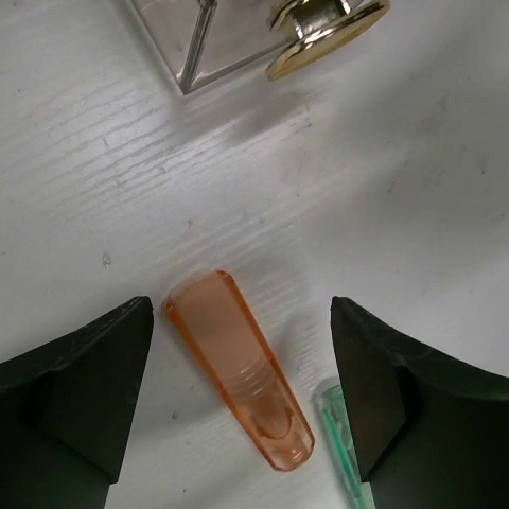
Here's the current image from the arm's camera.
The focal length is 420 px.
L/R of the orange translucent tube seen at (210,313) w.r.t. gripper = left
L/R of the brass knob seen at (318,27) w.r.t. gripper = right
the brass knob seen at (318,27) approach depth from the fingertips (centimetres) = 4
